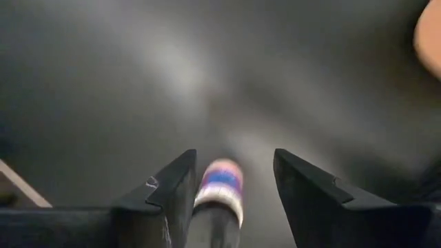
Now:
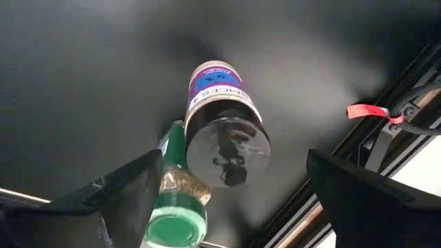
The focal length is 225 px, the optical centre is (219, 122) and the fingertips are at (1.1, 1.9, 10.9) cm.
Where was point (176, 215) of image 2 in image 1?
out of view
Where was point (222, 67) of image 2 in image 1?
[230, 171]
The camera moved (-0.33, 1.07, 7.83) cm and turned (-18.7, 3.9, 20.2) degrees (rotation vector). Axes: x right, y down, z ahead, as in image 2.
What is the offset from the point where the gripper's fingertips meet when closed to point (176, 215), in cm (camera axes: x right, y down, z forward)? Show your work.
Same point in image 1: out of view, so can't triangulate
Depth ≈ 13.8 cm
Right of the camera = (x - centre x) × depth / focal length = (176 - 219) × 13.8 / 225 = -2.6 cm
Down from the camera = (y - centre y) × depth / focal length = (215 - 122) × 13.8 / 225 = 5.7 cm
From the fingertips = (right, down, depth) - fingertips = (-2.6, 5.7, 13.8) - (1.1, 1.9, 10.9) = (-3.7, 3.8, 2.9) cm
Would the fingertips close on that exact spot? no
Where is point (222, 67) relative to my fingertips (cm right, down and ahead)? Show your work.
Same point in image 1: (230, 171)
Lens distortion: small
Without the rotation = (230, 171) rotated by (18.7, -3.9, -20.2) degrees = (218, 94)
Disparity in y = 94 - 67 = 27 px
Pixels from centre = 94 - 122 = -28 px
Depth = (focal length × move down - pixels from centre × move ahead) / disparity = (225 × 1.07 - (-28) × 7.83) / 27 = (240.75 - (-219.24)) / 27 = 459.99 / 27 = 17.0 cm
Right of the camera = (x - centre x) × depth / focal length = (222 - 219) × 17.0 / 225 = 0.2 cm
Down from the camera = (y - centre y) × depth / focal length = (67 - 122) × 17.0 / 225 = -4.2 cm
From the fingertips = (right, down, depth) - fingertips = (0.2, -4.2, 17.0) - (1.1, 1.9, 10.9) = (-0.9, -6.1, 6.1) cm
Would the fingertips close on that exact spot? no
